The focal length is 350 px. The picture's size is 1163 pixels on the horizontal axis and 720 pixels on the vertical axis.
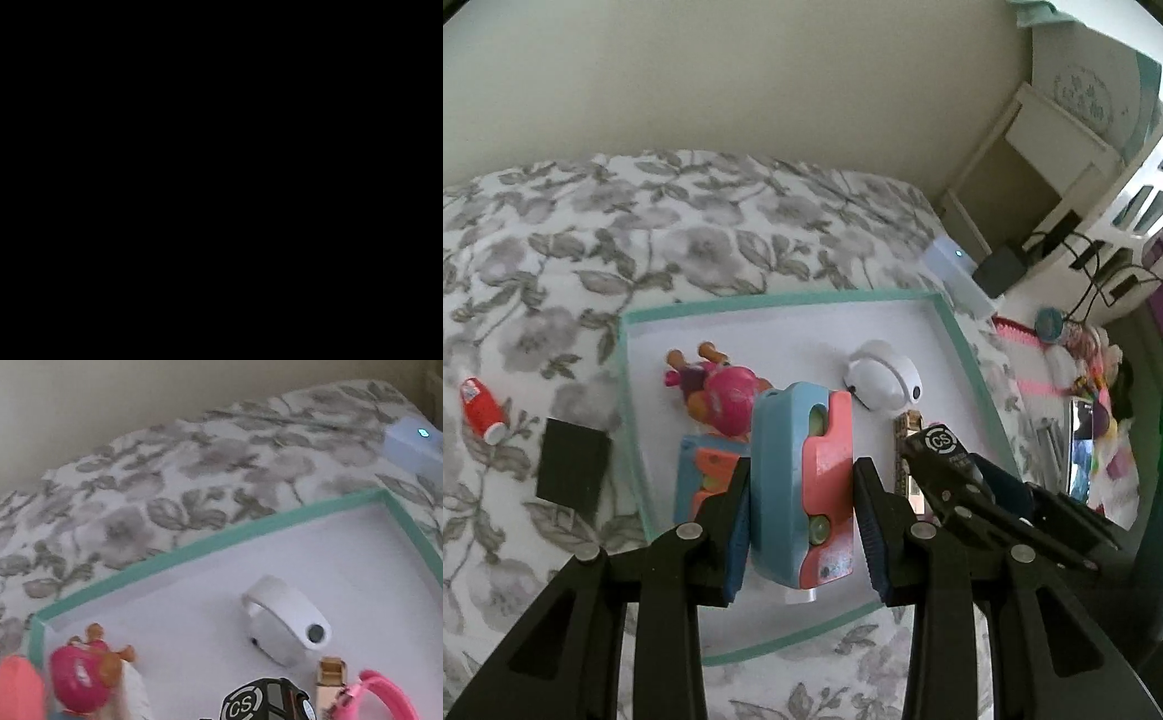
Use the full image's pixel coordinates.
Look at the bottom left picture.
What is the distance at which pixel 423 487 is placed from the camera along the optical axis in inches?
11.09

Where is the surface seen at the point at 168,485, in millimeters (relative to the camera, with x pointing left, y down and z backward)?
(55, -59, -363)

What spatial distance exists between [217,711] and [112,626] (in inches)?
4.35

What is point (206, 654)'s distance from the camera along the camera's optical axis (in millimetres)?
223

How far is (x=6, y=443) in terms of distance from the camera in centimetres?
47.7

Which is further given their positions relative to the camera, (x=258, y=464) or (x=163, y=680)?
(x=258, y=464)

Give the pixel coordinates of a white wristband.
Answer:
[285, 628]

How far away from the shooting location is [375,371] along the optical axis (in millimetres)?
460

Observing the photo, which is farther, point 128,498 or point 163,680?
point 128,498

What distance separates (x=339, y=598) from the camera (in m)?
0.225

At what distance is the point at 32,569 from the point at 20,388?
28.8 centimetres

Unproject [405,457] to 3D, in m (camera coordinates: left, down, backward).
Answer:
(-0.165, -0.087, -0.295)

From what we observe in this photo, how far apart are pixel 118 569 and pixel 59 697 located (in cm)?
14.6

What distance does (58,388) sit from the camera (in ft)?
1.450

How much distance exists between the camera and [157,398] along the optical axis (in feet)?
1.565

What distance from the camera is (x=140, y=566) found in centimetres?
25.4

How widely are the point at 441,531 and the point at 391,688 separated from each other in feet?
0.498

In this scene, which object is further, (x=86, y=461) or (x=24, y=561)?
(x=86, y=461)
